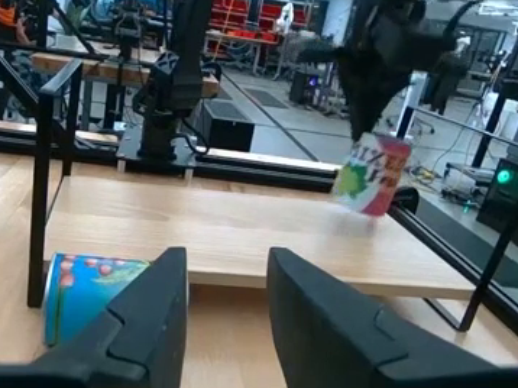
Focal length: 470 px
the blue can lateral position vs fingertips (mm; positive means right)	-83
the blue can offset from the jaw tips along pointing direction (mm)	194
